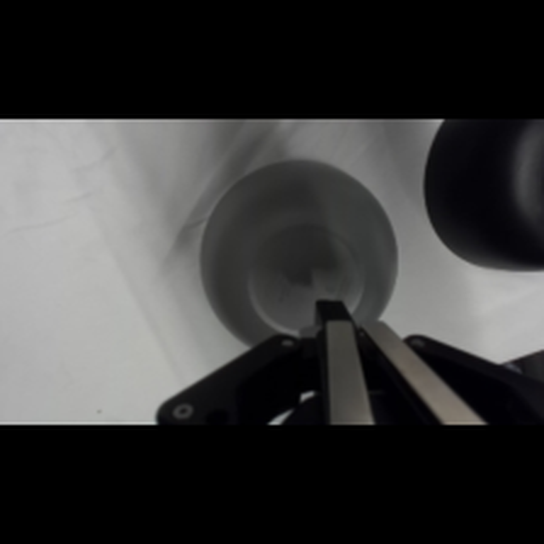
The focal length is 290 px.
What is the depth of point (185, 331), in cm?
28.6
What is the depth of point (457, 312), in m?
0.290
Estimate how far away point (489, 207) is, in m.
0.225
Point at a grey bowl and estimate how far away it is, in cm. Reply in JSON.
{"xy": [287, 236], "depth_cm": 20.8}
